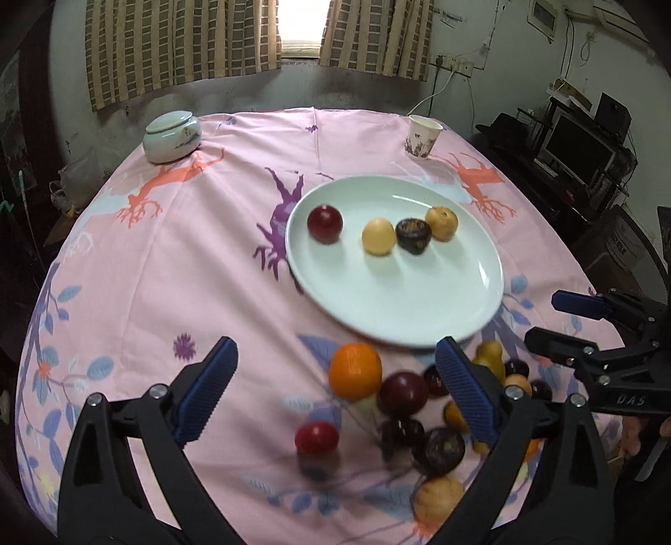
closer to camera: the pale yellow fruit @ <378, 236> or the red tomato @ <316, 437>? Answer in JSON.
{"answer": "red tomato"}
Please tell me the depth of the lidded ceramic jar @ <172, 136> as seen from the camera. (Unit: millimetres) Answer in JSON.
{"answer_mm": 384}
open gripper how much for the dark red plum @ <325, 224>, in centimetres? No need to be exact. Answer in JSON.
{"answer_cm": 4}
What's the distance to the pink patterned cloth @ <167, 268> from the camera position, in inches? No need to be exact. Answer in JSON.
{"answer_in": 10}
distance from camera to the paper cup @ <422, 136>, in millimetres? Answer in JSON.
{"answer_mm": 436}
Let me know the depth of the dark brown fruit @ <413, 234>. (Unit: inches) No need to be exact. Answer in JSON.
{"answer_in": 11}
